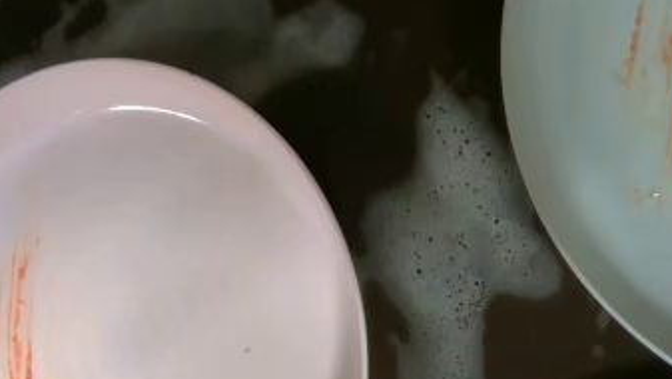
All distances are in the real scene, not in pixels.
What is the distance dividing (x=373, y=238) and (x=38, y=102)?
12.5cm

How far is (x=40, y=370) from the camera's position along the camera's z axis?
0.235m

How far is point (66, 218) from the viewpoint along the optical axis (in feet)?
0.777

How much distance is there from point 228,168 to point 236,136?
13 millimetres

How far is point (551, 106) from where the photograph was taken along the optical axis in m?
0.168

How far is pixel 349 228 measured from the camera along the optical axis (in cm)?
20.4

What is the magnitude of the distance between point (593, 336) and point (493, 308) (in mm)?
29

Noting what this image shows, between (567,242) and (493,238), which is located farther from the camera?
(493,238)

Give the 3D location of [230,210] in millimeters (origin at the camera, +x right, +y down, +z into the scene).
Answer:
(-34, 7, 216)

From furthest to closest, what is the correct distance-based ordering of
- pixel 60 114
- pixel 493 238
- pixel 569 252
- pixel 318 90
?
pixel 60 114, pixel 318 90, pixel 493 238, pixel 569 252

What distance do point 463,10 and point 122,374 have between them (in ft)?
0.541

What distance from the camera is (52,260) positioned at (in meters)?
0.237

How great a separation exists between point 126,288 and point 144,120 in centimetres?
5.8

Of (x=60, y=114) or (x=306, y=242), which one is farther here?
(x=60, y=114)

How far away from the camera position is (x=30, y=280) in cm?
23.9

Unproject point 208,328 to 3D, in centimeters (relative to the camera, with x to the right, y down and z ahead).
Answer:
(-4.2, 4.6, 21.5)

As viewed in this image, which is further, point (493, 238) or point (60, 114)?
point (60, 114)

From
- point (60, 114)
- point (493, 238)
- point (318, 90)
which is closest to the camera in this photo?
point (493, 238)

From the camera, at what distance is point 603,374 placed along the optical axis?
0.176 metres

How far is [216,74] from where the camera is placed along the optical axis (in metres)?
0.224

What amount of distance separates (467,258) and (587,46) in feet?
0.225

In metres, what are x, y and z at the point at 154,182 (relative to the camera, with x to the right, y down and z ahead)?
(-0.062, -0.002, 0.227)

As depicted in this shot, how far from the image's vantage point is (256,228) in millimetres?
213
